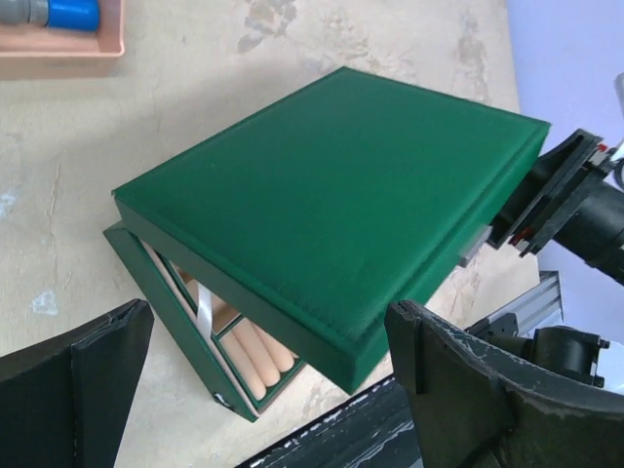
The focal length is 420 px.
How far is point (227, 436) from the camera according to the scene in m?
0.357

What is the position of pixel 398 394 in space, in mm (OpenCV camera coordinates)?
(102, 191, 500)

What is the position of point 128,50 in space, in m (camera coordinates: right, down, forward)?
(-0.141, -0.141, 0.316)

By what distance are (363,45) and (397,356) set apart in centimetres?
43.7

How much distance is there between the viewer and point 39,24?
265mm

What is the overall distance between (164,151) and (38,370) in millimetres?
276

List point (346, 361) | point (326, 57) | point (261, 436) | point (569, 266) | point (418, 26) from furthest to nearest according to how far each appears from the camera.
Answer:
point (569, 266)
point (418, 26)
point (326, 57)
point (261, 436)
point (346, 361)

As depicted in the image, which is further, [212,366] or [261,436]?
[261,436]

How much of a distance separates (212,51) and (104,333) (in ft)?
1.043

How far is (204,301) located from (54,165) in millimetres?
141

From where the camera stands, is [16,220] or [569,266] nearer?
[16,220]

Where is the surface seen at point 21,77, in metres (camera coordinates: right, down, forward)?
(-0.192, -0.104, 0.269)

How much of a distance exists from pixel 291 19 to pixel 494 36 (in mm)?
446

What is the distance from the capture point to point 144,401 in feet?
1.024

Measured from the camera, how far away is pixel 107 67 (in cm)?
30.5

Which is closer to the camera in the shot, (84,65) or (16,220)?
(16,220)

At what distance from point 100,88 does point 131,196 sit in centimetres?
13.0

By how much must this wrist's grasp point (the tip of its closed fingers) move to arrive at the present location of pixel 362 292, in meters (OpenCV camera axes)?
(0.034, -0.002, 0.028)

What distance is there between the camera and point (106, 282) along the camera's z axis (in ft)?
0.979

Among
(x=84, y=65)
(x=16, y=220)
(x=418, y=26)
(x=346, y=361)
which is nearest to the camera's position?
(x=346, y=361)

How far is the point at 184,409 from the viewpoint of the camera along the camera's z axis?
0.333 metres

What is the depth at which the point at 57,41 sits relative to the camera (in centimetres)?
28.2

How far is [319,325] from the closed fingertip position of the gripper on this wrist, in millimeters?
25

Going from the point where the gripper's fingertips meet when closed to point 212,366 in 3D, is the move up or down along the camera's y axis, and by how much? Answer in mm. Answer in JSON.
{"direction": "down", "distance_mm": 68}

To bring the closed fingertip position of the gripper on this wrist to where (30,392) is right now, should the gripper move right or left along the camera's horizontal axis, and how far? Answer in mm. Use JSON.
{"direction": "left", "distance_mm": 40}

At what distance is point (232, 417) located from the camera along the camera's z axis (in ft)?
1.183

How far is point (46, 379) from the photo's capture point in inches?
3.19
